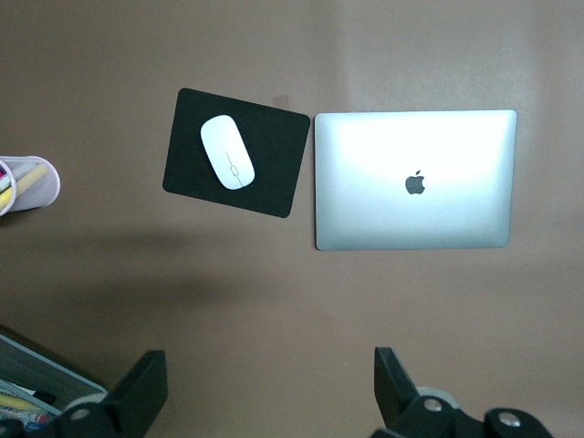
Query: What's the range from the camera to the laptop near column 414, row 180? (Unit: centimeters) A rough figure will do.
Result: I'd say 54 centimeters.
